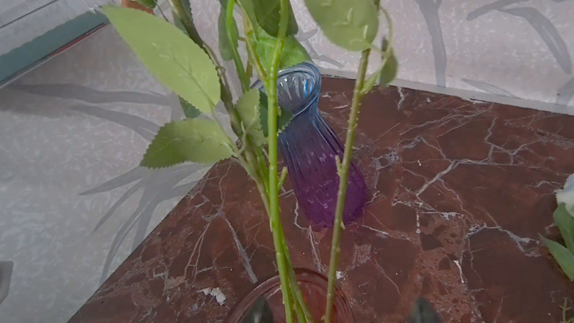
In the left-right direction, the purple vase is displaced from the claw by 0.028 m left.
